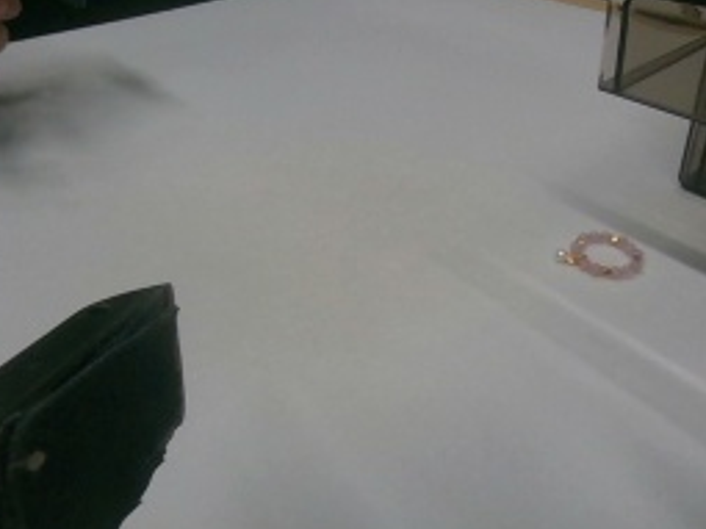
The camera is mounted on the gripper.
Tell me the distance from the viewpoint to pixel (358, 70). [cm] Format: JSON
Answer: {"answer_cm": 41.0}
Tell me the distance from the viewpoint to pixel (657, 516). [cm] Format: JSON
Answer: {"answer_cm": 14.3}
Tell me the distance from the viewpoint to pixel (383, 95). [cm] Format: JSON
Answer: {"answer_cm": 37.2}
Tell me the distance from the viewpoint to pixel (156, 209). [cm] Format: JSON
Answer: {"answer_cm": 28.9}
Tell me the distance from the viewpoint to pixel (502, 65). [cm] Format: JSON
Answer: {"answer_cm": 39.7}
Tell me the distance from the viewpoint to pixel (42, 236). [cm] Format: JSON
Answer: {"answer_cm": 28.0}
